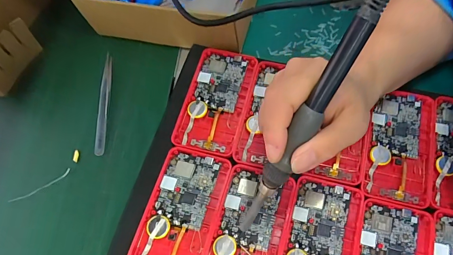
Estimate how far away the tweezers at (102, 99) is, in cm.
32.1
